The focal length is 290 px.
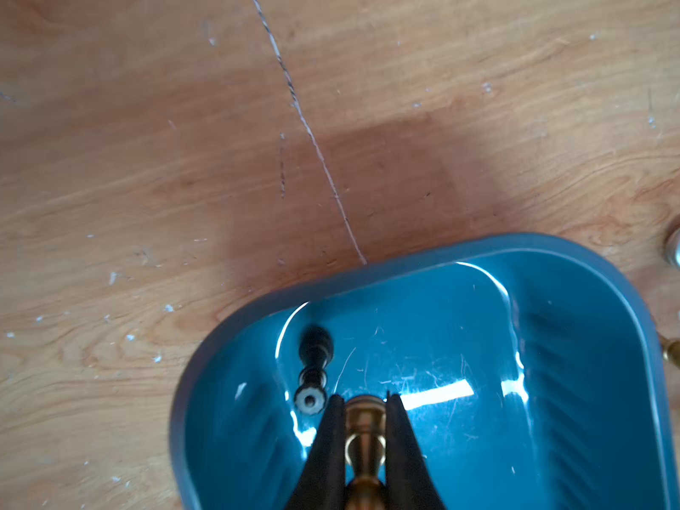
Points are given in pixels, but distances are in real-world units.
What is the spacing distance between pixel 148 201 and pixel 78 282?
0.189ft

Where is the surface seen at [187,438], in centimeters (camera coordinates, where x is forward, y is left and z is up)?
(9.8, 4.9, -5.5)

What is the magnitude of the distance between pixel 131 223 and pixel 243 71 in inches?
3.70

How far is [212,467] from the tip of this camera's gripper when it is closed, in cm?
5.9

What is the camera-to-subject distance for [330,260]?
0.503 feet

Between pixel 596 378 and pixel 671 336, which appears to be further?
pixel 671 336

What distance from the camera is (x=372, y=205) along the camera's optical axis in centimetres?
14.8

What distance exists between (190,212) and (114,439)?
131 millimetres

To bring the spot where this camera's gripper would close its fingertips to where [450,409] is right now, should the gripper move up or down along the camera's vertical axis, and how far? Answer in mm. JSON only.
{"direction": "down", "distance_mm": 33}

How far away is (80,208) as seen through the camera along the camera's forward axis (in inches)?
6.27

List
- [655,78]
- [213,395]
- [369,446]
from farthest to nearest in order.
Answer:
[655,78]
[213,395]
[369,446]

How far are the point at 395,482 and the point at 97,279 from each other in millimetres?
177

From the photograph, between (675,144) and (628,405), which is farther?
(675,144)

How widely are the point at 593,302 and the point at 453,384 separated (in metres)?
0.082

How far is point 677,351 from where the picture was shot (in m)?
0.119

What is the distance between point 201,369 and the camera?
3.72 inches

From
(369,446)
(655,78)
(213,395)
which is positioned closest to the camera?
(369,446)

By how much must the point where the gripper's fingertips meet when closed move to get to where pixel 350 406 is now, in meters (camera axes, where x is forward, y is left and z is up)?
(0.003, 0.004, -0.001)

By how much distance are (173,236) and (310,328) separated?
86 millimetres

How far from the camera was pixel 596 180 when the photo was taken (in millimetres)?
138

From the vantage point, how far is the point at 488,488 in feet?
0.535

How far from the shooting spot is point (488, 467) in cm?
16.1

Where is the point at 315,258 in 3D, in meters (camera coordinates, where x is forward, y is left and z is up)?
(0.154, 0.012, -0.002)

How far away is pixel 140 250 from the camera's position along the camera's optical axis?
0.525 ft

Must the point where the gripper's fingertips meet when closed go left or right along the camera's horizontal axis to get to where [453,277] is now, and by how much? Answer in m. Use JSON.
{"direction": "right", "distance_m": 0.053}

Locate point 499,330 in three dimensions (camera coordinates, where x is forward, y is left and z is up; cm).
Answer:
(14.9, -8.7, -3.8)

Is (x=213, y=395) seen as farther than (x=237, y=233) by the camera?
No
